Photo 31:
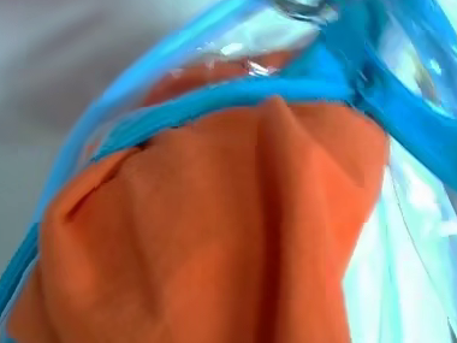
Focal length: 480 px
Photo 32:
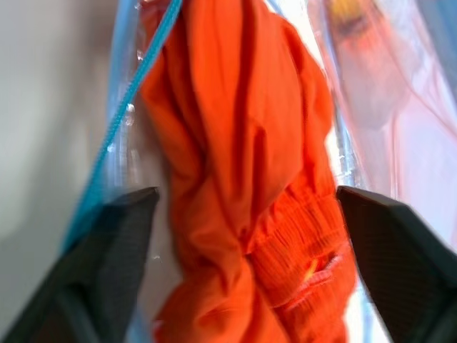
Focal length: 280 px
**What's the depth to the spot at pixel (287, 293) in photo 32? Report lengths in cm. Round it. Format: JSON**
{"estimate_cm": 12}

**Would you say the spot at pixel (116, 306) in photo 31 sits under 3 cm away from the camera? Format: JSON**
{"estimate": false}

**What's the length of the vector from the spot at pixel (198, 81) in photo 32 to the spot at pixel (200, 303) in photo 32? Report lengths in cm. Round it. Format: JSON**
{"estimate_cm": 7}

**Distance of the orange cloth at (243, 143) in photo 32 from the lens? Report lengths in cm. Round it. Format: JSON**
{"estimate_cm": 10}

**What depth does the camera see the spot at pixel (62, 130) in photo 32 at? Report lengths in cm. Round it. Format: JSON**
{"estimate_cm": 11}

